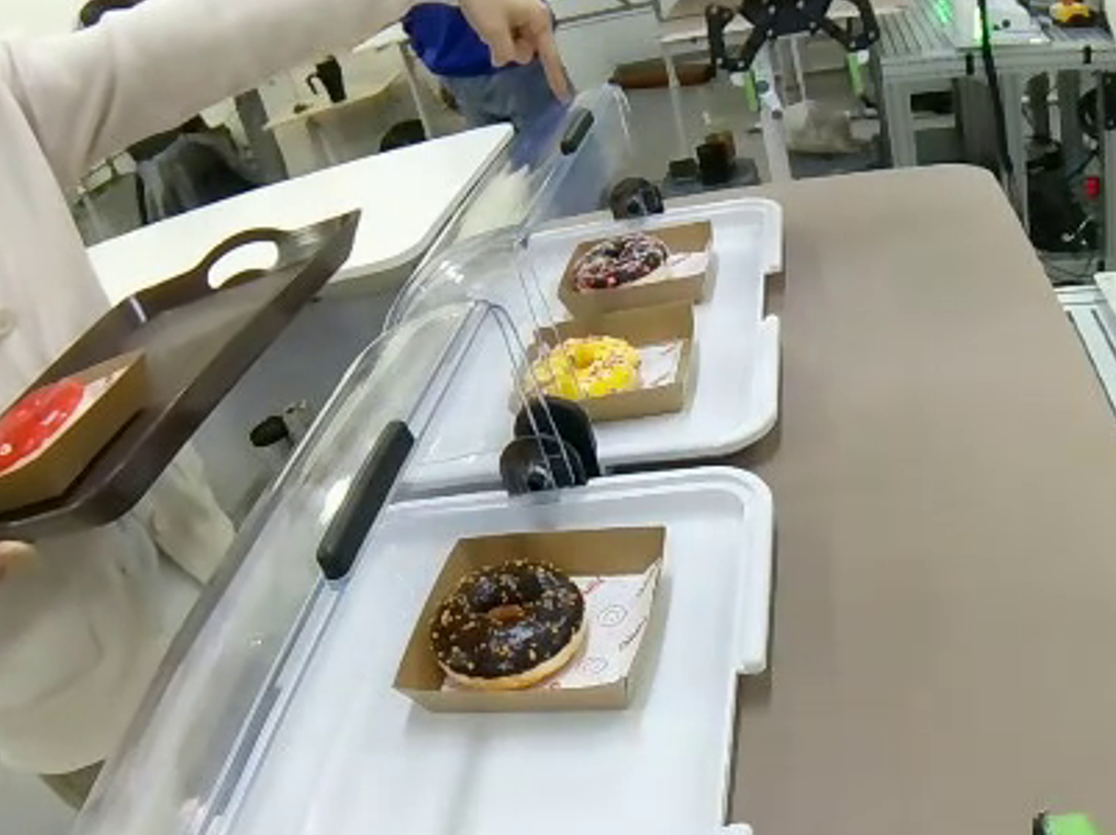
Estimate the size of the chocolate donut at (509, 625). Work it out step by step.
True size ~ 9.0 cm
Opposite edges: (434, 625), (584, 625)
Size in pixels = 584 - 434 = 150 px
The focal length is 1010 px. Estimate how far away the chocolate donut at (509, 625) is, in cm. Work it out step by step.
Distance from the camera = focal length * true size / size in pixels = 1010 * 9.0 / 150 = 60.6 cm
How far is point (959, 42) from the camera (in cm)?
216.1
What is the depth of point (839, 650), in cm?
55.3
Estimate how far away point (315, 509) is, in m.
0.413
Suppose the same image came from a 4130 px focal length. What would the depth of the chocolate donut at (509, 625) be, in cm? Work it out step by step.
Distance from the camera = focal length * true size / size in pixels = 4130 * 9.0 / 150 = 247.8 cm
